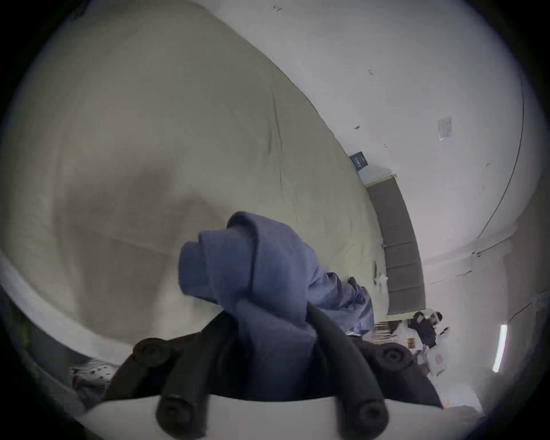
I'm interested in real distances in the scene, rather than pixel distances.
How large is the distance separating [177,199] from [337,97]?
1.136 m

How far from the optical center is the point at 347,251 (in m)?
0.488

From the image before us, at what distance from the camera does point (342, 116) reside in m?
0.925

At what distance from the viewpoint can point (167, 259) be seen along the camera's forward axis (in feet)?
0.428

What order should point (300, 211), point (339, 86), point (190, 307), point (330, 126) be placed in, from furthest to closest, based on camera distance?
point (330, 126) > point (339, 86) > point (300, 211) > point (190, 307)

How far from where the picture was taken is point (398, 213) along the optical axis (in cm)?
104.3

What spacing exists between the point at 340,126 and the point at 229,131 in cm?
108.2

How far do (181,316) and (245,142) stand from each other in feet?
0.862

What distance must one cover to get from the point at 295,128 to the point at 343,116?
0.770 meters

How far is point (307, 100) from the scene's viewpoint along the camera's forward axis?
32.05 inches

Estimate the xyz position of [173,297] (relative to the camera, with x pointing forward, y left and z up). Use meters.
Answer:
(0.124, 0.097, -0.073)

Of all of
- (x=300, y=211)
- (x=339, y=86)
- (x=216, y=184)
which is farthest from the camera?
(x=339, y=86)

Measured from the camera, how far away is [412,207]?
1.577 m

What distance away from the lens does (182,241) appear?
0.481ft

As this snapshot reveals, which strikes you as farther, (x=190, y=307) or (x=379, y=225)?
(x=379, y=225)

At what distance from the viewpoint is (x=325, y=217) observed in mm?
412

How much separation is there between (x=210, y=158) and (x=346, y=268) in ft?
1.489

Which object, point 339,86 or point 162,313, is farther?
point 339,86

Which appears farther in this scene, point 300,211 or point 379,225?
point 379,225

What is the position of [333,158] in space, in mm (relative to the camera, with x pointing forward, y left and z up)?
(699, -276, 295)

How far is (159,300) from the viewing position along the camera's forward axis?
0.113 meters

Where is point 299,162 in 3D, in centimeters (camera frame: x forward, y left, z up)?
(38.5, -6.1, 14.5)
